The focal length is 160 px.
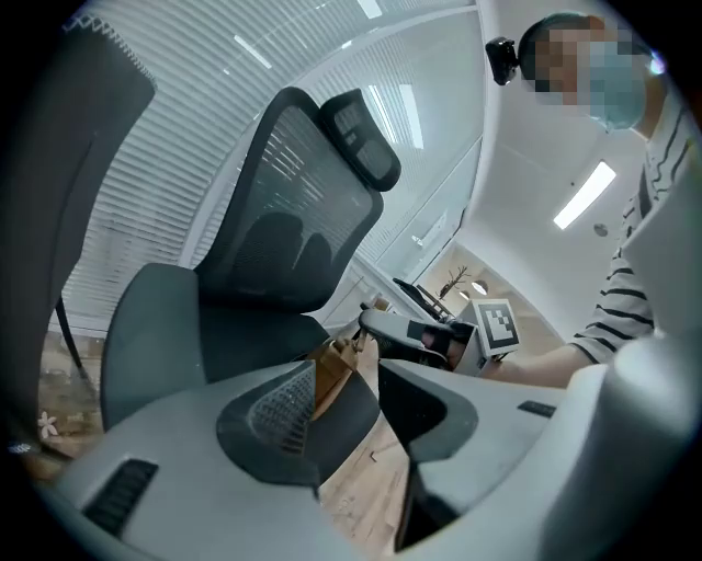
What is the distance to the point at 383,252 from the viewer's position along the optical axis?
124.7cm

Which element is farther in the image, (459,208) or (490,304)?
(459,208)

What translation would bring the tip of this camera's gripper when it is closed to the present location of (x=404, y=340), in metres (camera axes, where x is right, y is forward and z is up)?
(0.051, 0.059, -0.012)

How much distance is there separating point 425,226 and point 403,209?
56.4cm

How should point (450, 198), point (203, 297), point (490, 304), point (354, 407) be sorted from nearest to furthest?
point (490, 304) → point (203, 297) → point (354, 407) → point (450, 198)

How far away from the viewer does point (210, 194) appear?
34.3 centimetres

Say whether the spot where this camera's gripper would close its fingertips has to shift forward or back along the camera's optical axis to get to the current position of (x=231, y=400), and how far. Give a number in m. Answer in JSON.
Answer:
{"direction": "back", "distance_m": 0.057}

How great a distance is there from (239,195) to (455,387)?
412 mm

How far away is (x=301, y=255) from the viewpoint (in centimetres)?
46.6

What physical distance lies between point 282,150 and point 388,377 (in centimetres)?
45.4

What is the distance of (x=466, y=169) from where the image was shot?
1.247 metres

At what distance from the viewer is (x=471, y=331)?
14.7cm

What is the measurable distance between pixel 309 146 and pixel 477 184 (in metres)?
2.378

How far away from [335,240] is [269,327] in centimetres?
34.0

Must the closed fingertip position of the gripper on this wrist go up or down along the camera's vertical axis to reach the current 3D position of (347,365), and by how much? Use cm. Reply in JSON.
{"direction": "down", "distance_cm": 4.5}

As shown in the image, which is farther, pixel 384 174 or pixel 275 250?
pixel 384 174

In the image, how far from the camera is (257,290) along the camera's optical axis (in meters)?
0.417

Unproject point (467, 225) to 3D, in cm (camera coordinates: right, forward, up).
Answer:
(226.5, 269.0, 105.7)

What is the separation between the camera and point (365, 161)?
0.472 m

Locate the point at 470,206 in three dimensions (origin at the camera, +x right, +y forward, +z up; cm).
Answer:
(184.2, 208.0, 112.9)

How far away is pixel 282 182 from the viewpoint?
0.341 metres

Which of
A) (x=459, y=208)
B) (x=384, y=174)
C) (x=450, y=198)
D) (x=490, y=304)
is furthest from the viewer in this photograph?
(x=459, y=208)

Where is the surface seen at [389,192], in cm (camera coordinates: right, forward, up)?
(22.1, 82.6, 48.0)

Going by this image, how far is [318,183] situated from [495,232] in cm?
353.2

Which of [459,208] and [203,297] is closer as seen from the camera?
[203,297]

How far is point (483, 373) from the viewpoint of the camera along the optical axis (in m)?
0.132

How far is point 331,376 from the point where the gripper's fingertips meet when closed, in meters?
0.104
